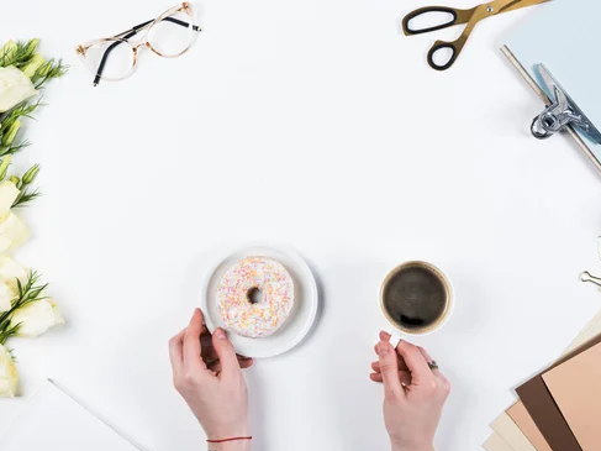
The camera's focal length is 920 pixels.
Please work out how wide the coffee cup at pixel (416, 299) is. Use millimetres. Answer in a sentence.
That'd be about 91 mm.
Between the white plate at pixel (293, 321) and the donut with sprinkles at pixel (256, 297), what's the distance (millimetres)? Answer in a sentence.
It's about 57 mm.
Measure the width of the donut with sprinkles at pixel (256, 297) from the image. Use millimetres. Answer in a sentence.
I'd estimate 94 mm.
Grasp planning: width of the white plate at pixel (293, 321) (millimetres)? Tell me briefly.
About 146 mm, judging by the image.
